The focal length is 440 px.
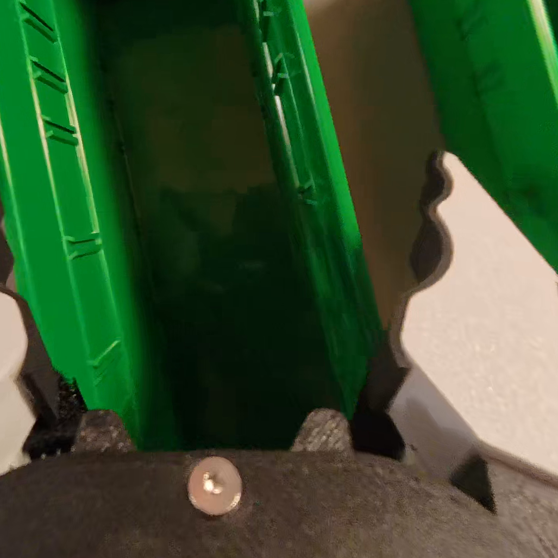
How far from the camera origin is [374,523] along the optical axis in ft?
0.183

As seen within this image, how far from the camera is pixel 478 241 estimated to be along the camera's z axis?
3.88 inches

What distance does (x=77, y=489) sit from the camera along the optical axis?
0.053 meters

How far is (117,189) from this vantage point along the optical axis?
200mm

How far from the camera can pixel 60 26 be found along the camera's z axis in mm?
161

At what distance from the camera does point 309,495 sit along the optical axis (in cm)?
5.7

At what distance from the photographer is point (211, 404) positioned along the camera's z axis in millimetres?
239

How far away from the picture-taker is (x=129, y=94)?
0.690ft
